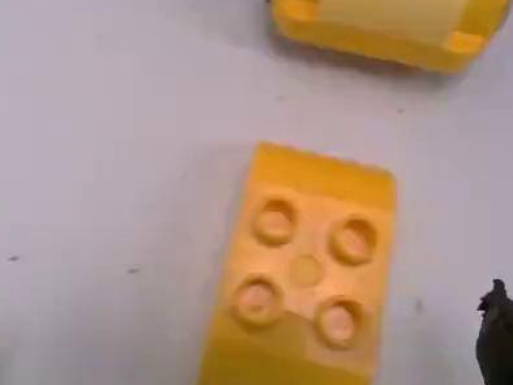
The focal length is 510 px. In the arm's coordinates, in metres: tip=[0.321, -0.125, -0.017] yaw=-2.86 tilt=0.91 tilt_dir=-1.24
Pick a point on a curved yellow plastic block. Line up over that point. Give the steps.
Curved yellow plastic block: pixel (306, 316)
Where the gripper would land: (231, 328)
Gap right in the image ≈ 0.014 m
Gap up in the image ≈ 0.002 m
Image right, in the arm's axes = (cos(yaw), sin(yaw)) = (cos(-2.86), sin(-2.86)) = (-0.961, -0.278)
Image up, in the arm's axes = (-sin(yaw), cos(yaw)) = (0.278, -0.961)
Move = gap right × image right + gap up × image up = 0.014 × (-0.961, -0.278) + 0.002 × (0.278, -0.961) = (-0.013, -0.006) m
Target = tip + move = (0.321, -0.125) + (-0.013, -0.006) = (0.308, -0.131) m
Length of the move = √((-0.013)² + (-0.006)²) = 0.014 m
Lined up before moving (within 0.02 m)? 0.014 < 0.02, so yes
